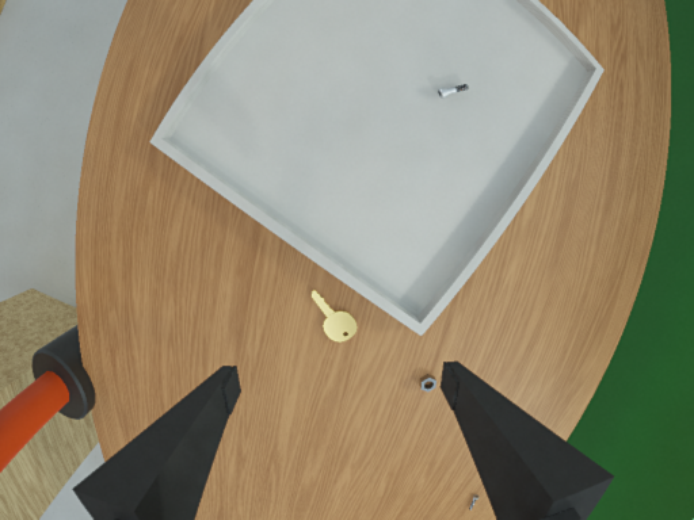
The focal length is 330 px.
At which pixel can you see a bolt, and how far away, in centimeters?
(452, 90), 20.4 centimeters

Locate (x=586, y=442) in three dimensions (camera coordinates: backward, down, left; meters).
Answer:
(-0.427, 0.331, -0.434)

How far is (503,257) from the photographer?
0.24 m

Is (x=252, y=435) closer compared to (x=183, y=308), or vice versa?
(x=183, y=308)

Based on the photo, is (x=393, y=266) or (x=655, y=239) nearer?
(x=393, y=266)

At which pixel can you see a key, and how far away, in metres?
(335, 320), 0.245 metres

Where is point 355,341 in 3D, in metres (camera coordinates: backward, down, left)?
(-0.254, 0.064, -0.007)

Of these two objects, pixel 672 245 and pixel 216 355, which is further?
pixel 672 245

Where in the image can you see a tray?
[382, 132]

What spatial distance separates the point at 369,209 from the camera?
8.99 inches

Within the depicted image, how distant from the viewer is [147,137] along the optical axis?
0.700ft

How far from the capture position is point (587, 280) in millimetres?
249

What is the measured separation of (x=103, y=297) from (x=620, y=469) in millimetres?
730

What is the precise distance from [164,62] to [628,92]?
0.41 m

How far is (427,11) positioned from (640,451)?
630mm

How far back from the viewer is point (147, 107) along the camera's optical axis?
0.21 metres

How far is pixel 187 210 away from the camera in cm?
22.8

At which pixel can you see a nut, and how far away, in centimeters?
(430, 385), 26.2 centimeters

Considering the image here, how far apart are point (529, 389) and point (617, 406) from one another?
32.5cm

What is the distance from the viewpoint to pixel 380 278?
239 mm

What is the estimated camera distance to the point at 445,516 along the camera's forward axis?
315 mm
